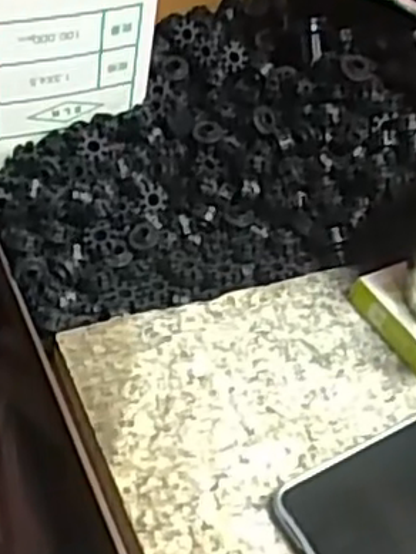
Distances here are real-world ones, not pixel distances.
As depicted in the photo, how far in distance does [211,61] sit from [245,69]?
0.024 meters

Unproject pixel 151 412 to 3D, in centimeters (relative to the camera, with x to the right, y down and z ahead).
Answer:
(-2.8, 6.6, 42.4)

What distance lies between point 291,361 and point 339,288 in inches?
2.57

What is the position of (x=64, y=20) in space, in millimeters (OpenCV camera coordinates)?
(-80, -143, 489)

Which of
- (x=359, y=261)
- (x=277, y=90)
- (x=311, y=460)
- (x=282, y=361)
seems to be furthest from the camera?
(x=277, y=90)

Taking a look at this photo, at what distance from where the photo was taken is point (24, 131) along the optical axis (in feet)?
1.753

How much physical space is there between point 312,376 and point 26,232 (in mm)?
179

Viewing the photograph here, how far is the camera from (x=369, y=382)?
455 mm

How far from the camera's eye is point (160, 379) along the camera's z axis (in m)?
0.439

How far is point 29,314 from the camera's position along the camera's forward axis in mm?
470

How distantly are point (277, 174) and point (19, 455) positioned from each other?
2.006ft

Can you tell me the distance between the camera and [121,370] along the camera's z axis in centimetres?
44.0

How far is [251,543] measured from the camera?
380 mm

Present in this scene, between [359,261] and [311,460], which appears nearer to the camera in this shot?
[311,460]

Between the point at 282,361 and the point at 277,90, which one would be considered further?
the point at 277,90

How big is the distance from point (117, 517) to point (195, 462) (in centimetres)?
4.6

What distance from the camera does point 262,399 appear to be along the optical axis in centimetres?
43.8

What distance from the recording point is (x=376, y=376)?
0.460 meters

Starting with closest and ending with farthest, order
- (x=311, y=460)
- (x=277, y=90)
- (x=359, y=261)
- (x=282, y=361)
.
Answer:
(x=311, y=460), (x=282, y=361), (x=359, y=261), (x=277, y=90)

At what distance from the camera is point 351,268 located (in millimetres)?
511

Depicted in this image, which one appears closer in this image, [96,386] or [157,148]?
[96,386]

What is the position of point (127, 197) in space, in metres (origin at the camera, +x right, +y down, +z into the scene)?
(-0.048, -0.048, 0.523)

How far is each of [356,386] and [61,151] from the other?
227 millimetres
